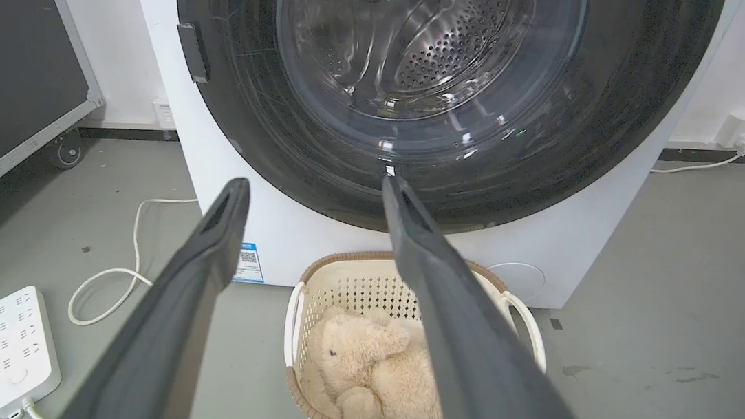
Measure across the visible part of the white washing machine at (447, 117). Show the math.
Actual span ≈ 59.5 cm
Edges: (175, 117), (679, 117)
Span in pixels = 679 - 175 = 504 px
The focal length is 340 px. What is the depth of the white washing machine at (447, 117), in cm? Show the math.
Distance from the camera = focal length · actual span / span in pixels = 340 · 59.5 / 504 = 40.1 cm
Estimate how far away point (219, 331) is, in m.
0.589
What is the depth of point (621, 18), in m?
0.292
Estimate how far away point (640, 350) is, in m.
0.529
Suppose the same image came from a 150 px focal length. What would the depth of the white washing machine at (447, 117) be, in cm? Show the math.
Distance from the camera = focal length · actual span / span in pixels = 150 · 59.5 / 504 = 17.7 cm
